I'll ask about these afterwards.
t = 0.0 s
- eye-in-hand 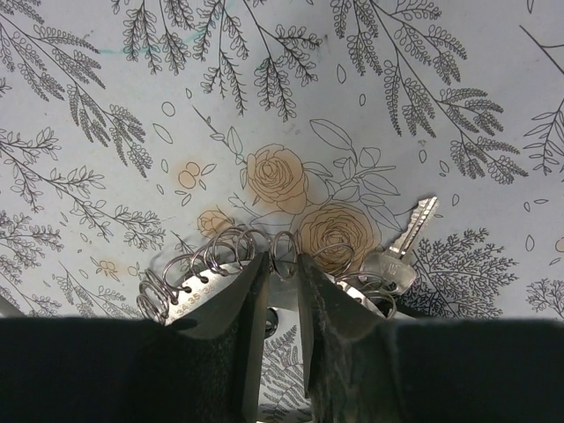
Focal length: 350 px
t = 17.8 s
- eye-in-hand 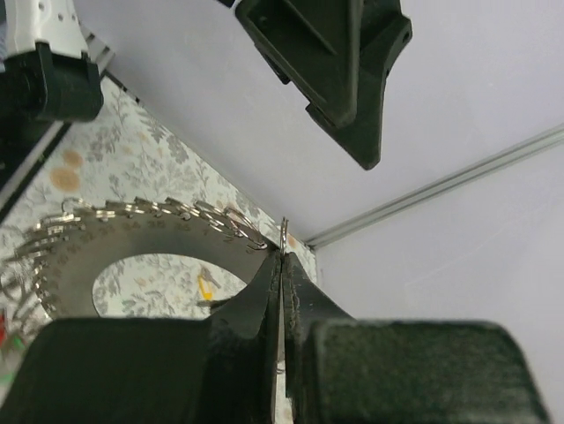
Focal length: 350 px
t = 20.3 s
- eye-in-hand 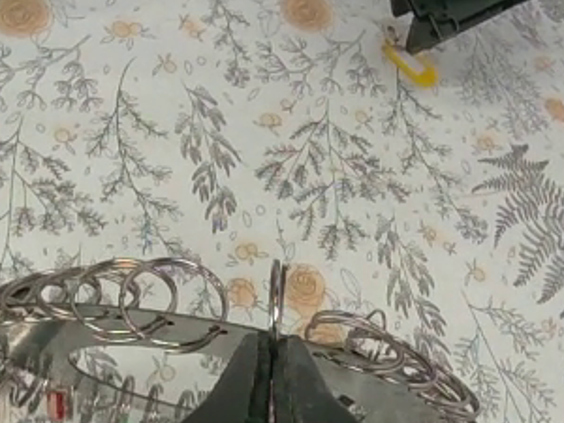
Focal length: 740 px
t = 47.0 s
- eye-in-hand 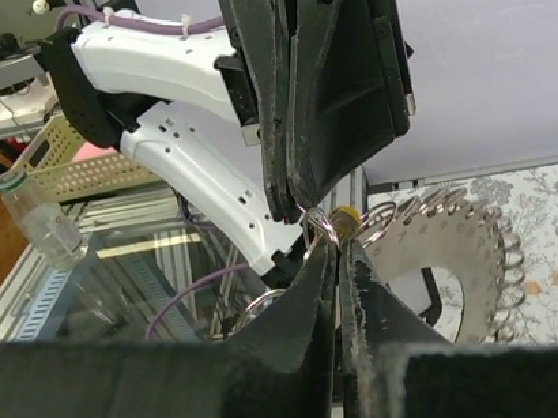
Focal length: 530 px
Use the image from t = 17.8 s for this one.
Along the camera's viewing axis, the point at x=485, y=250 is 77 cm out.
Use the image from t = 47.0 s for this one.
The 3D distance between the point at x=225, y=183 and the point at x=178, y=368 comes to 50 cm.
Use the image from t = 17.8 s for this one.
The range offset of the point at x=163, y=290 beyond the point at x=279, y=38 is 35 cm.
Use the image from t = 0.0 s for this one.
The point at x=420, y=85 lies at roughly 13 cm from the camera.
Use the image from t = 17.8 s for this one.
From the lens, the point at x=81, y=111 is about 39 cm away.
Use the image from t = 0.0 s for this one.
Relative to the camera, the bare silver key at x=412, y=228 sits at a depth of 16 cm.
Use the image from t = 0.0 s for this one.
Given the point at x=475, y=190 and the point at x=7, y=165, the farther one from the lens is the point at x=7, y=165.
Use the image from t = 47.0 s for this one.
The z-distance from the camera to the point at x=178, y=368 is 4 cm.
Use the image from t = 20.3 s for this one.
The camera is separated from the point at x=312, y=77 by 52 cm.
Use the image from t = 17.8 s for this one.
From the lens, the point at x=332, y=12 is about 18 cm away.
